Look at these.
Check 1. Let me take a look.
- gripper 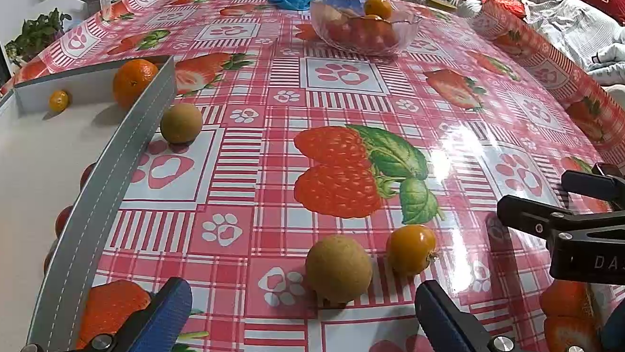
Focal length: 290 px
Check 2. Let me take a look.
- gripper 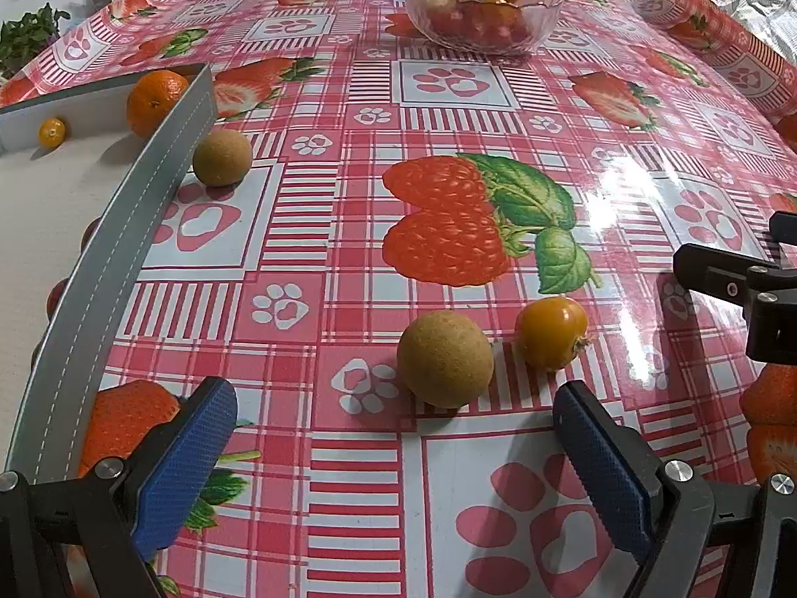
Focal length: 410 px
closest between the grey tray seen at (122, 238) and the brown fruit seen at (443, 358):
The brown fruit.
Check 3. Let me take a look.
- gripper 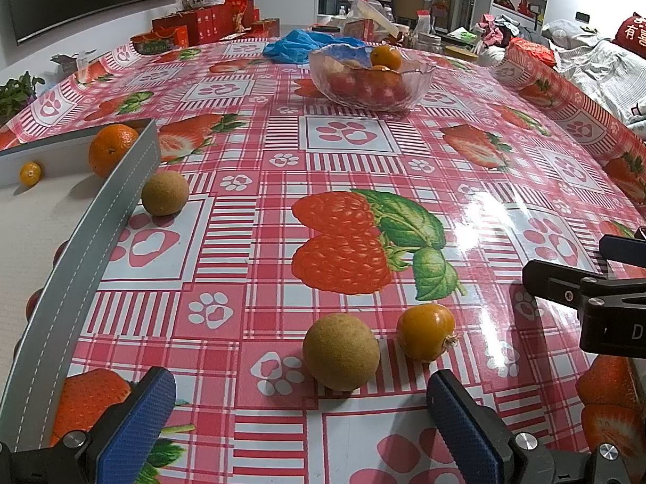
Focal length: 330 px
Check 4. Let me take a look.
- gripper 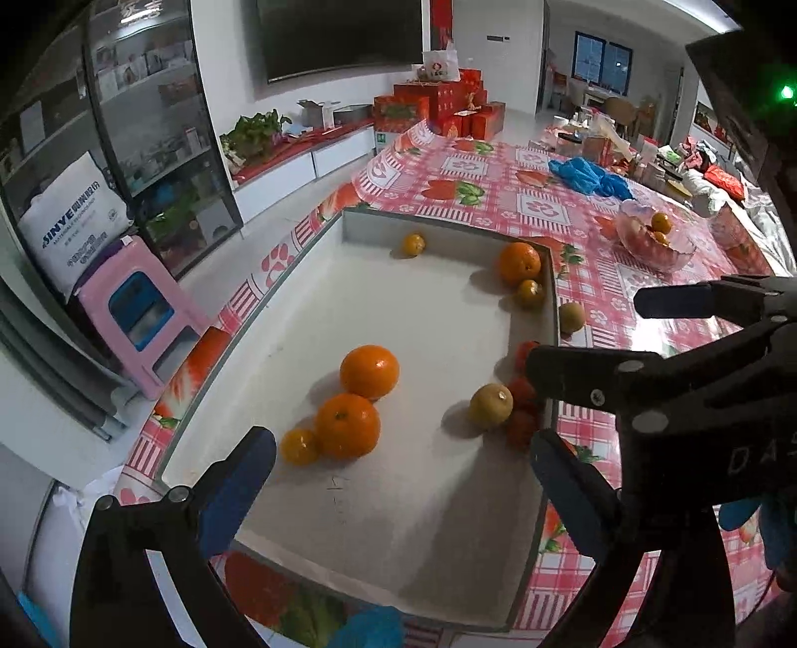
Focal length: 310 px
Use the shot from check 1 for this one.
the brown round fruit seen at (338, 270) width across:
2.7 centimetres.
